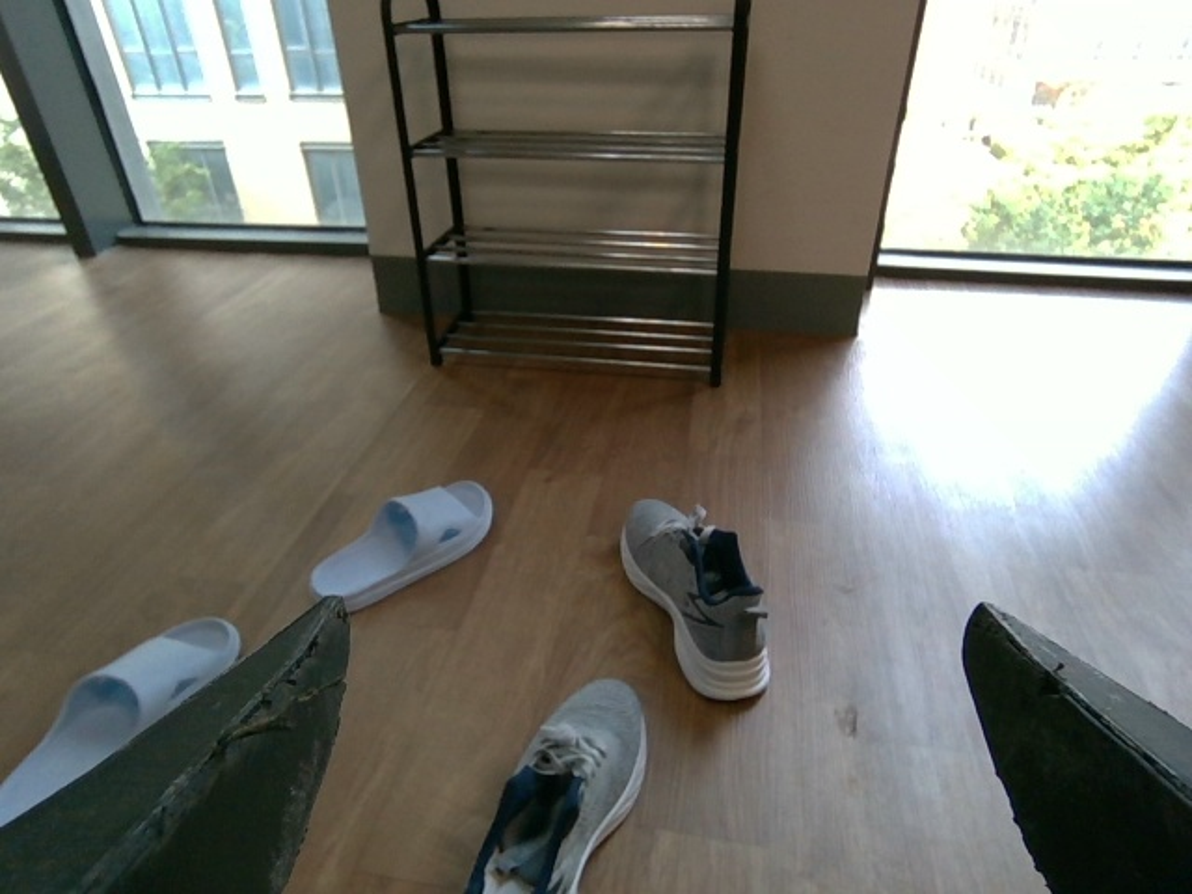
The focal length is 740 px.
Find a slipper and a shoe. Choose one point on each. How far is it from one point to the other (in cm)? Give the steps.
Slipper: pixel (419, 531), depth ≈ 83.9 cm
Shoe: pixel (680, 559), depth ≈ 74.4 cm
Gap in the image plane ≈ 28.4 cm
Depth gap = 83.9 − 74.4 = 9.5 cm
Total distance = √(gap in the image plane² + depth gap²) = √(28.4² + 9.5²) = 29.9 cm
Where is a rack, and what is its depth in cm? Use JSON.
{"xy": [684, 345], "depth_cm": 141.3}
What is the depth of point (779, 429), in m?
1.16
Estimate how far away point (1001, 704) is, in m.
0.09
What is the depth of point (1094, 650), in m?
0.76
